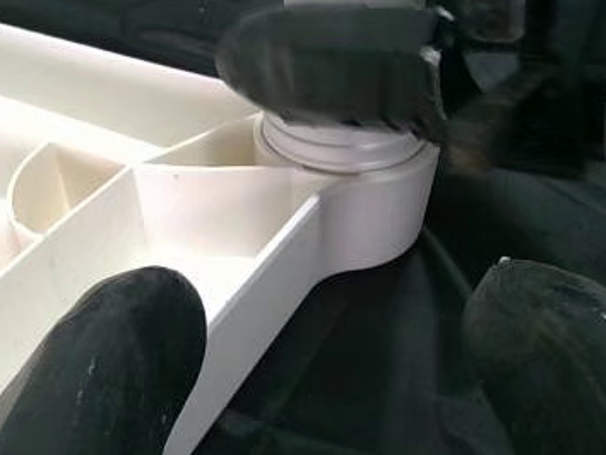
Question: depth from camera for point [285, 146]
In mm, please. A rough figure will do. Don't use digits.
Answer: One hundred eighty-one millimetres

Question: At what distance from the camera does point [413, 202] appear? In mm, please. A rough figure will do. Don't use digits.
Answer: Two hundred five millimetres

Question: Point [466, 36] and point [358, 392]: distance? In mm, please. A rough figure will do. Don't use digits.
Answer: Ninety-seven millimetres

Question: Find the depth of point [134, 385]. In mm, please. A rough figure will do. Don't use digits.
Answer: Seventy-one millimetres

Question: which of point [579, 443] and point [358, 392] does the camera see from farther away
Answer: Point [358, 392]

